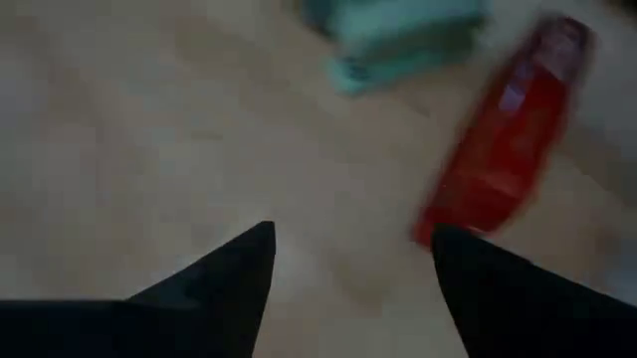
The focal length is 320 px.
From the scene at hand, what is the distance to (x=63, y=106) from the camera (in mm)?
245

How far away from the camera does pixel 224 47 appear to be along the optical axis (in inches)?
10.19

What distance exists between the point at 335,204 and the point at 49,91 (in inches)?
9.49

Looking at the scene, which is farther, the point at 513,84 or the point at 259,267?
the point at 513,84

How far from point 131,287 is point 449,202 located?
0.639ft

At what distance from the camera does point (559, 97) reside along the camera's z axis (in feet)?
0.55

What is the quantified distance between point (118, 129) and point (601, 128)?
0.34 m

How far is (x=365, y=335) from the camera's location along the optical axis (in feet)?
0.60

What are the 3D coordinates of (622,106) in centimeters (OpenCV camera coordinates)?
(21.7, -5.2, 23.0)

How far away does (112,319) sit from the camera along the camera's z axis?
35 mm

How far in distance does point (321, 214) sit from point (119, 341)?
175 mm

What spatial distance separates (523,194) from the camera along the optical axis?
153 millimetres

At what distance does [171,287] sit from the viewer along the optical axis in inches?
2.43

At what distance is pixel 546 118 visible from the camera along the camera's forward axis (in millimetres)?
161

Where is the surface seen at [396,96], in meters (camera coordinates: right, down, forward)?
(0.056, -0.060, 0.238)

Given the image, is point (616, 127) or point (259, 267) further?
point (616, 127)

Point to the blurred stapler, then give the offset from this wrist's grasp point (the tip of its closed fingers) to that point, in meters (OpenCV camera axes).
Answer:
(508, 139), offset (0.079, -0.037, 0.045)

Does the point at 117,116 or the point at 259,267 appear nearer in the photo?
the point at 259,267
